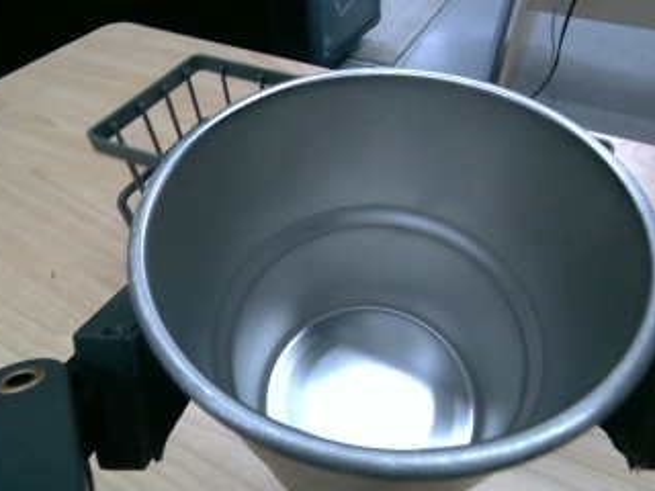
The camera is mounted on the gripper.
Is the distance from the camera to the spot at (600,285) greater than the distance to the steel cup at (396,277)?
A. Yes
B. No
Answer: B. No
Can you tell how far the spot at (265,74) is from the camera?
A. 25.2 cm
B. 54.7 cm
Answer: A. 25.2 cm
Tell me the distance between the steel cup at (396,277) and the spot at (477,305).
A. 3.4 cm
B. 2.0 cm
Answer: B. 2.0 cm
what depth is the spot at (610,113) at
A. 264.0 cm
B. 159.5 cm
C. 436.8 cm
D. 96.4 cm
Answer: B. 159.5 cm
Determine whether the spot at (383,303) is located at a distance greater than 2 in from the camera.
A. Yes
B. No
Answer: A. Yes
